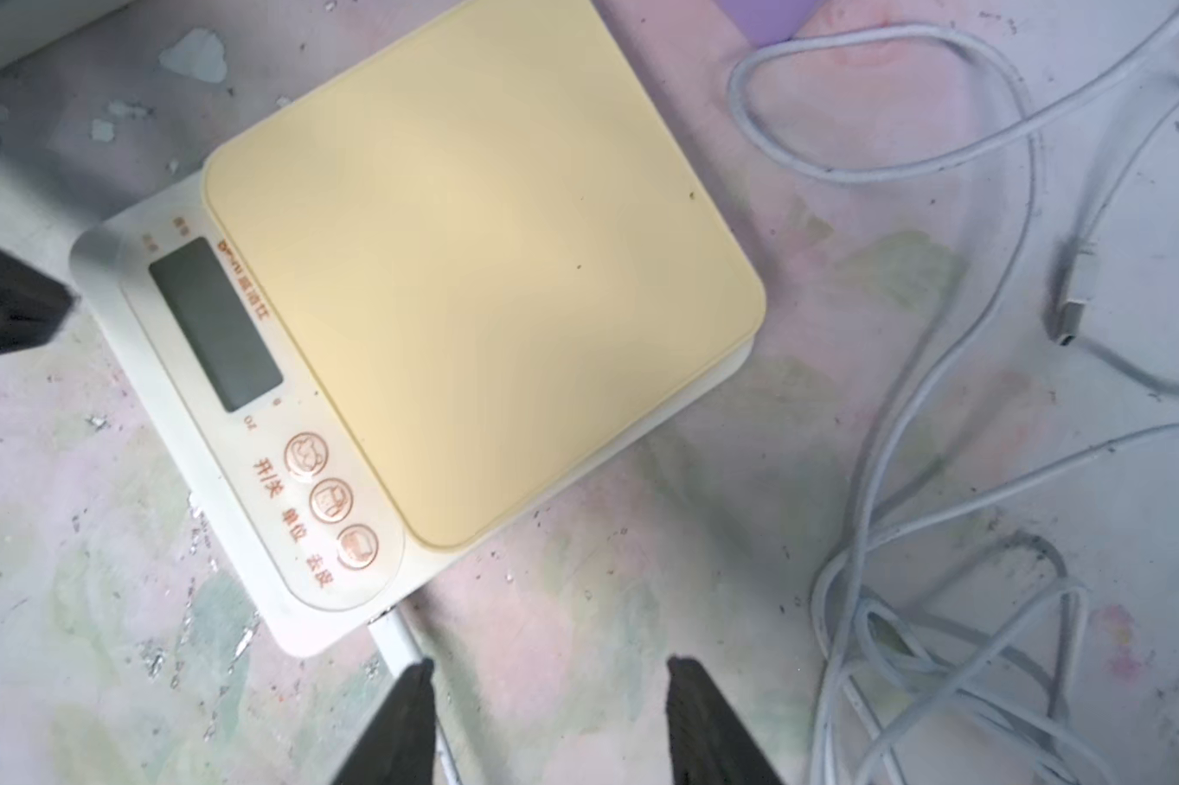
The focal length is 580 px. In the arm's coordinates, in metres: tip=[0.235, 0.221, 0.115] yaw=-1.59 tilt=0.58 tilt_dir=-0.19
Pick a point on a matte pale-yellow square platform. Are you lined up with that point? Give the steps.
Matte pale-yellow square platform: at (480, 254)
Spot straight below the gripper: (509, 547)
Error right in the picture ≈ -0.011 m
Error up in the picture ≈ 0.085 m
Picture right, in the arm's axes = (cos(yaw), sin(yaw)) = (cos(-1.59), sin(-1.59)) = (-0.019, -1.000)
Picture up, in the arm's axes = (-sin(yaw), cos(yaw)) = (1.000, -0.019)
Move = error right × picture right + error up × picture up = -0.011 × (-0.019, -1.000) + 0.085 × (1.000, -0.019) = (0.085, 0.009) m
New position = tip + move = (0.235, 0.221) + (0.085, 0.009) = (0.320, 0.230) m
Distance to move = √(0.085² + 0.009²) = 0.085 m
Lined up (within 0.02 m)? 0.085 ≥ 0.02, so no
